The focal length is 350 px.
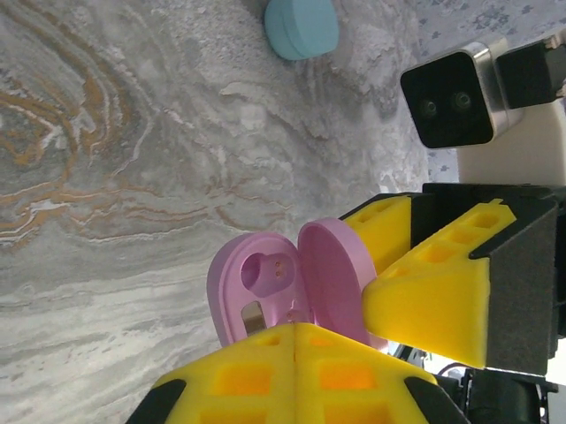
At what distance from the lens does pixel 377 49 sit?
1.248 ft

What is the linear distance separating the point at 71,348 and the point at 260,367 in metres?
0.086

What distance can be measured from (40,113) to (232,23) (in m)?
0.116

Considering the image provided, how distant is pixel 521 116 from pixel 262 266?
0.397ft

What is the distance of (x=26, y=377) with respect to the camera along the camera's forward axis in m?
0.108

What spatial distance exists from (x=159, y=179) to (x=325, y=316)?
0.090 m

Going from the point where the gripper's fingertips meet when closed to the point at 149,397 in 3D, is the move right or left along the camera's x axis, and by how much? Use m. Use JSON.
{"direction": "left", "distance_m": 0.025}

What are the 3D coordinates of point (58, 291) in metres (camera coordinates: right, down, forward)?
(-0.077, 0.027, 0.116)

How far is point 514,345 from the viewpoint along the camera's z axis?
0.359 feet

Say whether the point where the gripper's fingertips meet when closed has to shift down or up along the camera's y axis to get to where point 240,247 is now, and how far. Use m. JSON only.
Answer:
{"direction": "up", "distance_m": 0.023}

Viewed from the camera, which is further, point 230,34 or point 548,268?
point 230,34

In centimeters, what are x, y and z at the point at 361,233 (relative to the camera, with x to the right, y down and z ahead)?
(3.2, 0.9, 15.0)

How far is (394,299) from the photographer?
10.8 cm

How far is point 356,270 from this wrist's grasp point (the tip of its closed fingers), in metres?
0.034

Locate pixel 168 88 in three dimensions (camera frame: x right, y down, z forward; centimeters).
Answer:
(-5.3, -5.5, 15.3)

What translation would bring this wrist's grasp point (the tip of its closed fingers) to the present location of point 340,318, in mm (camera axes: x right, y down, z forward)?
(18, 3, 32)

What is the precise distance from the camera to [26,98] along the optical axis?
10.9 cm

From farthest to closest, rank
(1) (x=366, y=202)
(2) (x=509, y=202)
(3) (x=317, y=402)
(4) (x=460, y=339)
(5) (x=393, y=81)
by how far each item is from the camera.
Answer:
(5) (x=393, y=81) > (1) (x=366, y=202) > (2) (x=509, y=202) > (4) (x=460, y=339) > (3) (x=317, y=402)

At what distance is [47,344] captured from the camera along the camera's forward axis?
4.43 inches

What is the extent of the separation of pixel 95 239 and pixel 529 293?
150 millimetres

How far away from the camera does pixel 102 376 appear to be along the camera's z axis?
0.417ft

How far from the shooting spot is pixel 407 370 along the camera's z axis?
0.213 feet

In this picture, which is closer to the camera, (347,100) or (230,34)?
(230,34)

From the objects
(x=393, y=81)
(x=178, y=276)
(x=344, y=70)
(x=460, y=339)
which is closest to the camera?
(x=460, y=339)

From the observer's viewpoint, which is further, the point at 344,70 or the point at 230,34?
the point at 344,70

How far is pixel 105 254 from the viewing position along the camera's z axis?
0.423 feet

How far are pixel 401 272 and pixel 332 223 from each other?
2.8cm
